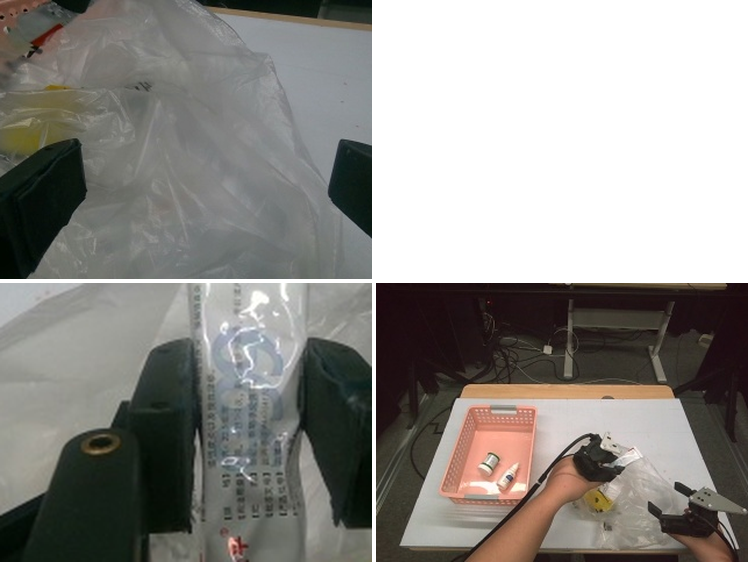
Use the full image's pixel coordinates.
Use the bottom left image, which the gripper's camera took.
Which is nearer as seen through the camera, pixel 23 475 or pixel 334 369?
pixel 334 369

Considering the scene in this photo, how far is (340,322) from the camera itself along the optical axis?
0.781ft

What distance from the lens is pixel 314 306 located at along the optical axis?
244 millimetres

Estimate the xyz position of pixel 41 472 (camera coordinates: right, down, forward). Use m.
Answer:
(-0.069, 0.024, 0.220)

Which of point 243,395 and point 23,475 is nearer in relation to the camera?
point 243,395

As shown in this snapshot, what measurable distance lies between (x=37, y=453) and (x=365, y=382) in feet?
0.58

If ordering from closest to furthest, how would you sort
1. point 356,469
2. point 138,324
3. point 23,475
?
point 356,469, point 23,475, point 138,324

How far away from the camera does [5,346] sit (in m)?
0.25

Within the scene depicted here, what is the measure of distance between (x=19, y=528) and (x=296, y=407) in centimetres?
6.2

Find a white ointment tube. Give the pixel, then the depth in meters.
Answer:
(249,344), 0.097 meters

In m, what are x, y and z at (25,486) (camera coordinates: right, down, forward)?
(-0.076, 0.030, 0.218)

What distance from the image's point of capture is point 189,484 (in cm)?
8.5

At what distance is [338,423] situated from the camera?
84mm

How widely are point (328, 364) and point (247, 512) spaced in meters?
0.04

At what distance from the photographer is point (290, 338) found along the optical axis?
0.321 feet

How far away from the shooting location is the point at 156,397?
85 mm

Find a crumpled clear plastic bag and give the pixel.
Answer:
(0, 405)

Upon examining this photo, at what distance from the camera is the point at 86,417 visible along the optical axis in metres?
0.23

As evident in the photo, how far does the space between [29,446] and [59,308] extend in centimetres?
8.5
